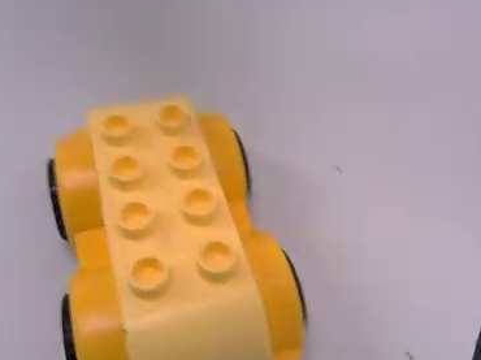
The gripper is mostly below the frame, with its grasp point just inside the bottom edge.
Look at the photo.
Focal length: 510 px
[request] What distance is the light yellow block at [189, 294] from the robot's fingertips (inches)?
[reply] 1.1 inches
